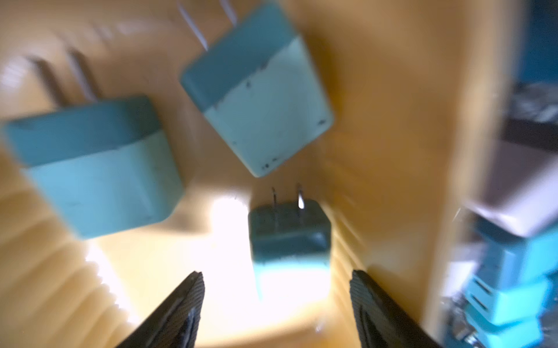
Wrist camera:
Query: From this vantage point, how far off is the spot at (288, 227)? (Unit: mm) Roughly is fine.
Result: 93
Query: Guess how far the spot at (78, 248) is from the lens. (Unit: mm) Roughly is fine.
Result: 106
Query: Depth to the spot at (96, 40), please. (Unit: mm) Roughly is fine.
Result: 78
